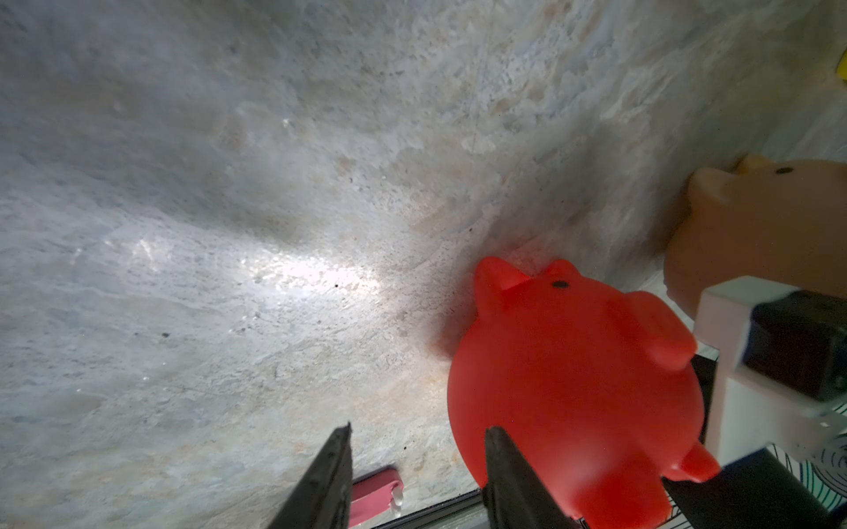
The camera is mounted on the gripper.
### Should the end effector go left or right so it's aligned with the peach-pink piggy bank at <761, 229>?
For the peach-pink piggy bank at <761, 229>, it's right.

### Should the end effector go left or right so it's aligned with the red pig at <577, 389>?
For the red pig at <577, 389>, it's right.

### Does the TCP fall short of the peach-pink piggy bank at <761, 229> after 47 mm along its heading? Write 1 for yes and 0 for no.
1

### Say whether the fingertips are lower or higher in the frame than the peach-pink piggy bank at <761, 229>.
In the frame, the fingertips appear lower than the peach-pink piggy bank at <761, 229>.

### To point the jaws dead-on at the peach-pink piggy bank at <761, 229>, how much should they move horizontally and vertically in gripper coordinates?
It's 19.7 cm right and 3.1 cm up.

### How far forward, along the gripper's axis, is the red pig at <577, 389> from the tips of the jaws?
Roughly 1.8 cm ahead of the tips.

